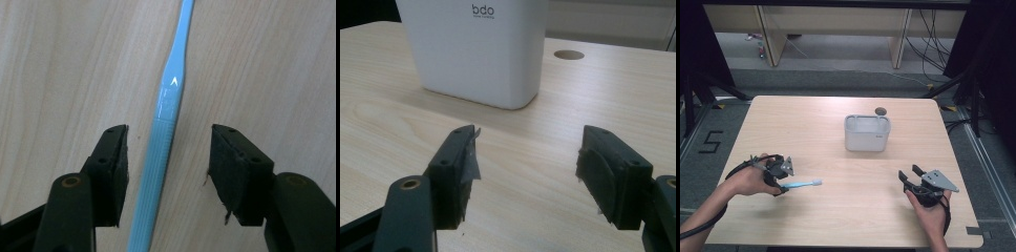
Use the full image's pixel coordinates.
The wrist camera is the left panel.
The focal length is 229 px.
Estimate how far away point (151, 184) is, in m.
0.14
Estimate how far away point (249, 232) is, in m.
0.13
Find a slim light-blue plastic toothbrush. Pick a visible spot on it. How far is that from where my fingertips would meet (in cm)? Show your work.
Where the fingertips would meet: at (170, 141), depth ~ 11.4 cm
Slim light-blue plastic toothbrush: at (166, 121), depth ~ 13.2 cm
Ahead = object depth - fingertip depth = 13.2 - 11.4 = 1.8 cm
Right of the fingertips ~ -0.1 cm
Down from the fingertips ~ -1.0 cm
Total distance = sqrt(ahead**2 + right**2 + down**2) = sqrt(1.8**2 + (-0.1)**2 + (-1.0)**2) = 2.1 cm
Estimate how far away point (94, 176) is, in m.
0.07
